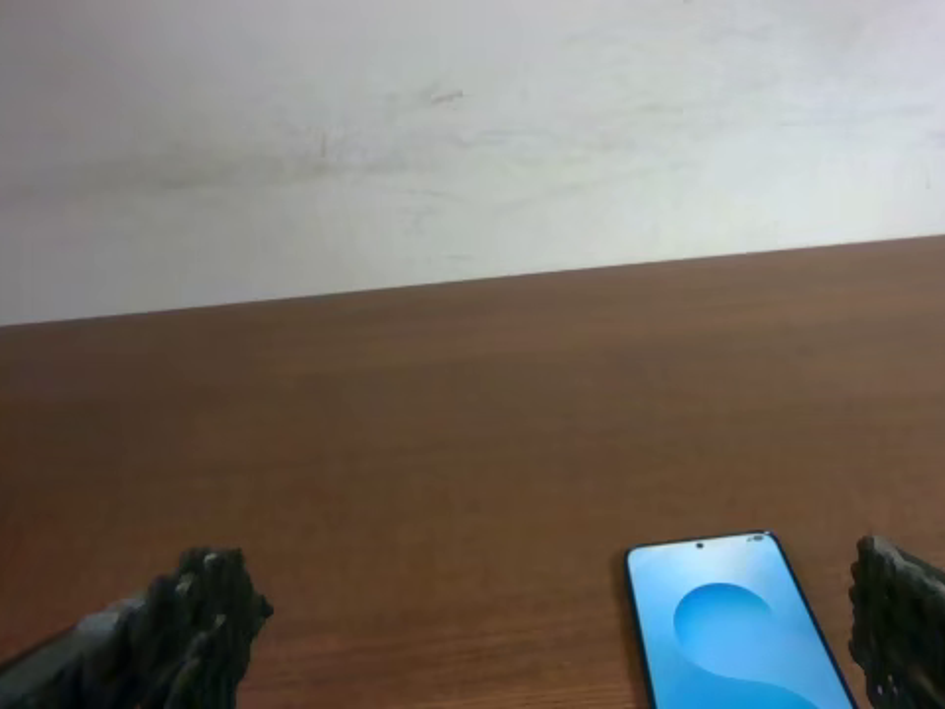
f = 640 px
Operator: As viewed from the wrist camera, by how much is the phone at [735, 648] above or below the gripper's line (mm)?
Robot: Down 150 mm
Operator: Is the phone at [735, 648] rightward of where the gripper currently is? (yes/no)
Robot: Yes
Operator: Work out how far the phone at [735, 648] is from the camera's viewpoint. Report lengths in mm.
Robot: Approximately 261 mm
